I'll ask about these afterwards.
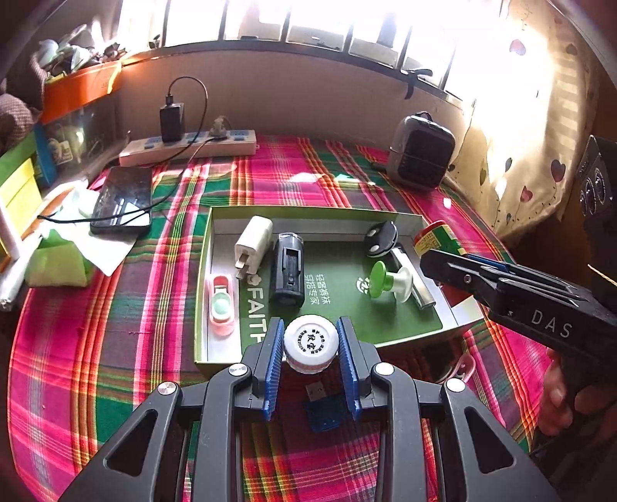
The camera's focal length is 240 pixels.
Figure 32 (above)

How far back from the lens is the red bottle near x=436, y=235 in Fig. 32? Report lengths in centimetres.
Maybe 14.8 centimeters.
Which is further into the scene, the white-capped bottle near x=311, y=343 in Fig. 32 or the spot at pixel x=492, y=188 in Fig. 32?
It would be the spot at pixel x=492, y=188 in Fig. 32.
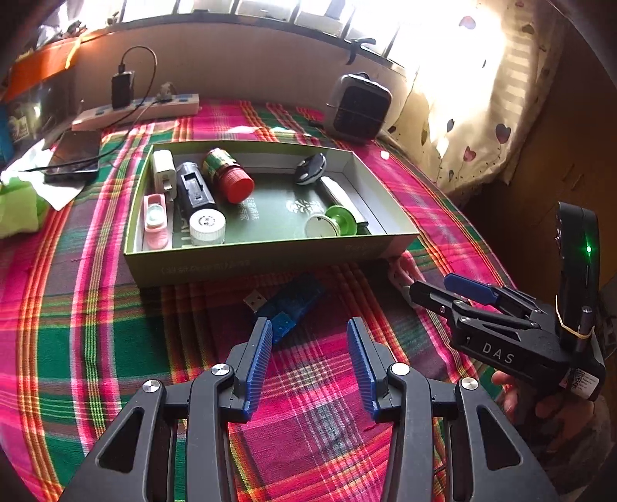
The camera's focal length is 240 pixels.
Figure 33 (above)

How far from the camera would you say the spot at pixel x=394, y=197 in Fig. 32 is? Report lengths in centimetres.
Roughly 35.9 centimeters.
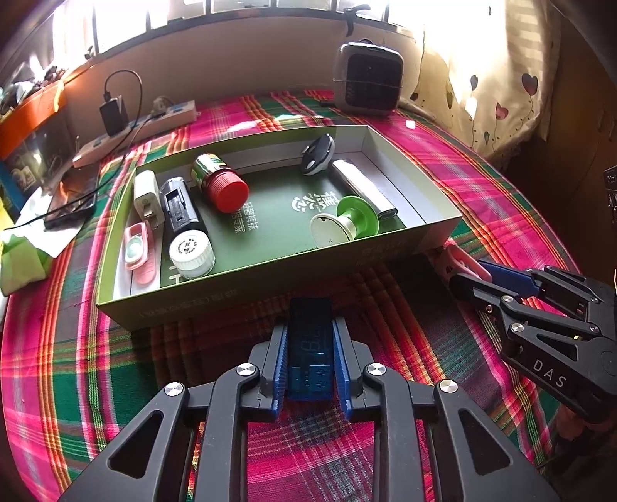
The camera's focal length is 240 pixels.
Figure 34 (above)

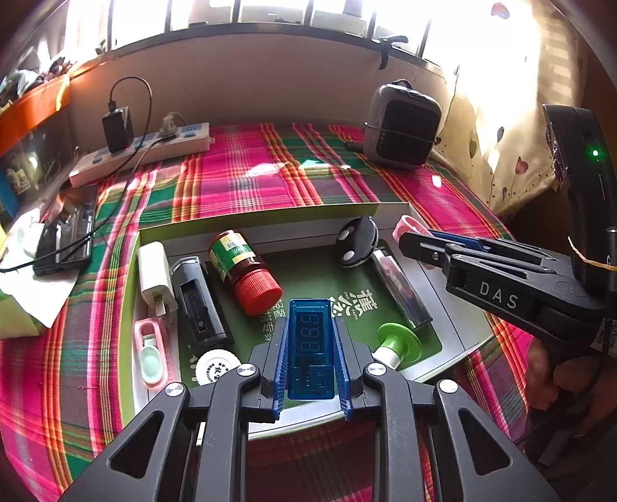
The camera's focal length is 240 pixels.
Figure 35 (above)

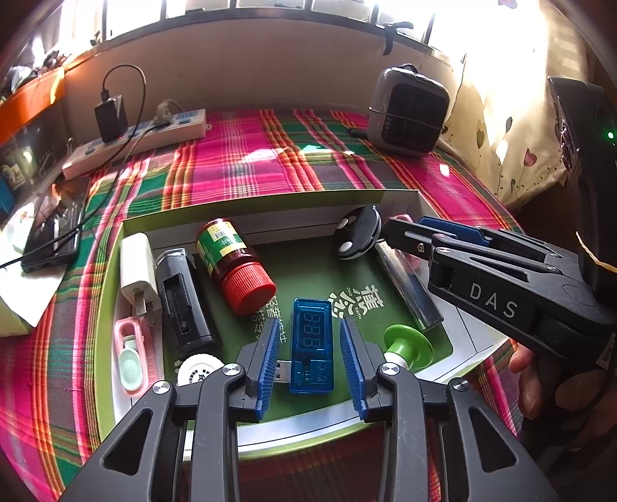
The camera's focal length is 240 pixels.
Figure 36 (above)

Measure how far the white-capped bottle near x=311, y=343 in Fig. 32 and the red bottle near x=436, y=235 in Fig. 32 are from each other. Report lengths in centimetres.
Roughly 11.2 centimeters.
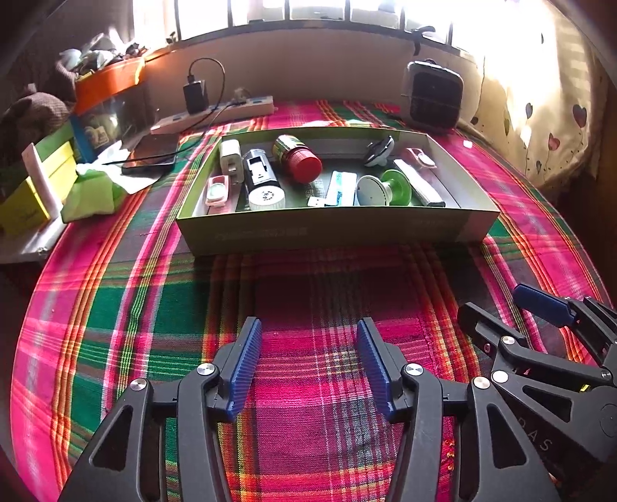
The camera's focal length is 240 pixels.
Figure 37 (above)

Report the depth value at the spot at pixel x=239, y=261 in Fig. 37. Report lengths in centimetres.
15.7 centimeters from the camera.
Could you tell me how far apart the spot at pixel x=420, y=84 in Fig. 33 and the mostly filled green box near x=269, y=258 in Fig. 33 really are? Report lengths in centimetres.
Around 68.9 centimeters, point to point.
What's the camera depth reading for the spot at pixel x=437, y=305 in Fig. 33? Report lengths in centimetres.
Around 15.9 centimeters.
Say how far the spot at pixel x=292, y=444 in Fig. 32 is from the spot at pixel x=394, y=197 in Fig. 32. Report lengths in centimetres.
About 35.9 centimeters.
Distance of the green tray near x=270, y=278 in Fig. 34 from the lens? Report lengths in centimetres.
It's 12.1 centimeters away.
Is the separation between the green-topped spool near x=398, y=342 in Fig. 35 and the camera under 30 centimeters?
Yes
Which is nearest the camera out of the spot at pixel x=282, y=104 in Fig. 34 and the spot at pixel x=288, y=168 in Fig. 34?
The spot at pixel x=288, y=168 in Fig. 34 sits closer.
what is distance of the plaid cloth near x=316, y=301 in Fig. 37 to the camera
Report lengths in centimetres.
Close to 13.8 centimeters.
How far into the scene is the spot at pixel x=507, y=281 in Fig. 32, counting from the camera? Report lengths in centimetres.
I'd say 8.5 centimeters.
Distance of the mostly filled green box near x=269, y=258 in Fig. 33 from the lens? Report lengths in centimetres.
Looks like 15.9 centimeters.
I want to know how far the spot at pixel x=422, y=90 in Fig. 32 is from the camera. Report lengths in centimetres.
Around 43.2 centimeters.
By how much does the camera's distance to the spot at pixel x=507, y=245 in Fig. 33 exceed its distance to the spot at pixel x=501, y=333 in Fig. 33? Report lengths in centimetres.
The spot at pixel x=507, y=245 in Fig. 33 sits 63.9 centimeters further back.
